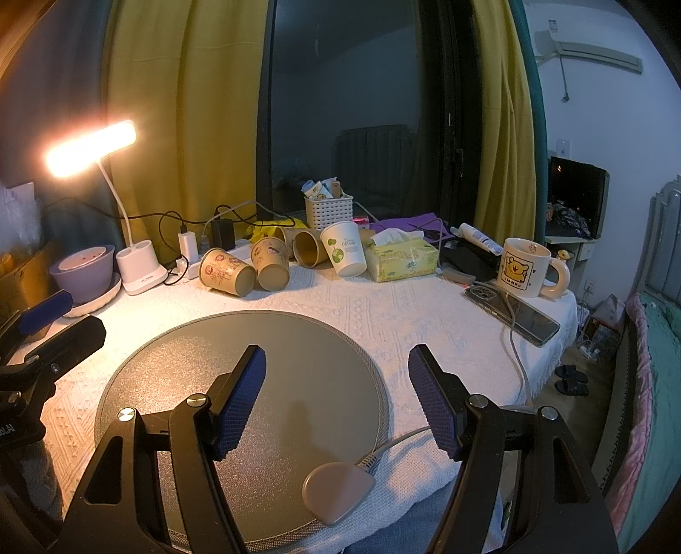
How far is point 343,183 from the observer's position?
2.795 ft

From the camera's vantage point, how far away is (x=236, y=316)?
1.166ft

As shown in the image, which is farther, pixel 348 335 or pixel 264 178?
pixel 264 178

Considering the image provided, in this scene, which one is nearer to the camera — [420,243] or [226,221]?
[420,243]

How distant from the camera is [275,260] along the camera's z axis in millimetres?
416

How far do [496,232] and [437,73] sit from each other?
76.2cm

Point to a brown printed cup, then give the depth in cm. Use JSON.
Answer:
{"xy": [225, 272], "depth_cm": 39.0}

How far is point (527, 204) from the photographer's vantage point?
0.854 metres

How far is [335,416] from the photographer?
0.690ft

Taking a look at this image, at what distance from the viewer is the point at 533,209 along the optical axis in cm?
84.4

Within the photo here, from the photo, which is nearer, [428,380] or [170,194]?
[428,380]

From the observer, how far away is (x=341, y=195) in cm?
61.4

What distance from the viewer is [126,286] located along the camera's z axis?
0.409 metres

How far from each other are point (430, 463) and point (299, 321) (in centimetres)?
24.0

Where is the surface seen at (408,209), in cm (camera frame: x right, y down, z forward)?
(32.2, -30.9, 111.7)

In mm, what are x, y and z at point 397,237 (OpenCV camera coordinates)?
(112, -77, 473)

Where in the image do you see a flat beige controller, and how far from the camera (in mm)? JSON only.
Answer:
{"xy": [336, 490], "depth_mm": 139}

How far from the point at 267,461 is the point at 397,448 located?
105mm

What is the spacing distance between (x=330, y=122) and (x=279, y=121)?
0.183 meters
